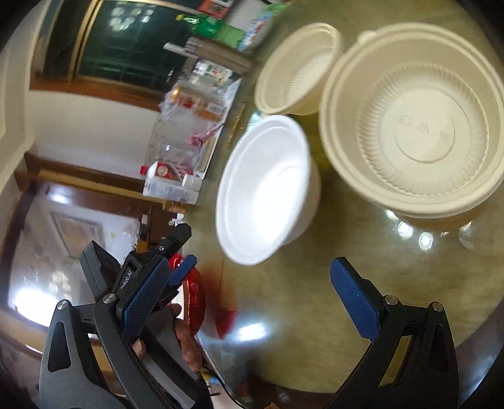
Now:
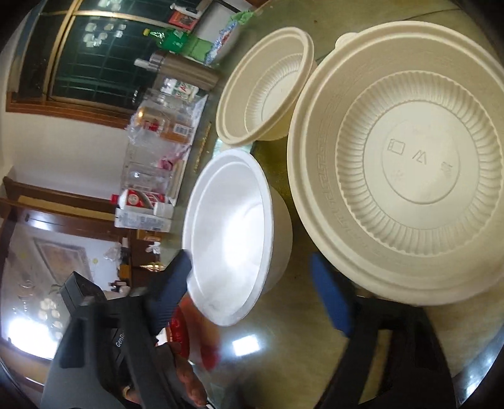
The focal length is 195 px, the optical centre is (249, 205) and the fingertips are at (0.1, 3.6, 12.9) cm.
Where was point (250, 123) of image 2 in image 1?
[286, 98]
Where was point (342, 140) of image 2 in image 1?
[363, 114]
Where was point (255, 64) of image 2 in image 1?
[291, 51]
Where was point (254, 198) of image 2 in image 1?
[290, 159]
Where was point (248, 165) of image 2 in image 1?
[289, 128]
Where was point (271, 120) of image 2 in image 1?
[303, 97]
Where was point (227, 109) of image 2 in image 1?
[266, 86]
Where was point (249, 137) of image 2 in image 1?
[286, 109]
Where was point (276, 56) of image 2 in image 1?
[310, 46]
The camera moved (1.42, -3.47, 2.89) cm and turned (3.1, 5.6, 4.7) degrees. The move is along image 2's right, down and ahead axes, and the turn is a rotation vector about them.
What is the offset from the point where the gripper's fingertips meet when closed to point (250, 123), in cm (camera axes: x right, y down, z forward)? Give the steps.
Match in image 1: (286, 98)
Lens distortion: too large to triangulate
Estimated depth ~ 22.6 cm
Right of the camera ~ 0.1 cm
Down from the camera ~ -10.2 cm
Offset = (right, down, depth) - fingertips = (0.1, -10.2, 22.6) - (0.1, 3.6, 12.9) = (0.0, -13.8, 9.7) cm
Between the fingers? no
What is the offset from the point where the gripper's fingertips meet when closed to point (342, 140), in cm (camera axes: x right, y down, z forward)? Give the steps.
Match in image 1: (363, 114)
Lens distortion: too large to triangulate
Estimated depth ~ 12.0 cm
Right of the camera ~ 6.5 cm
Down from the camera ~ -4.6 cm
Offset = (right, down, depth) - fingertips = (6.5, -4.6, 12.0) - (0.1, 3.6, 12.9) = (6.4, -8.2, -0.9) cm
Between the fingers? no
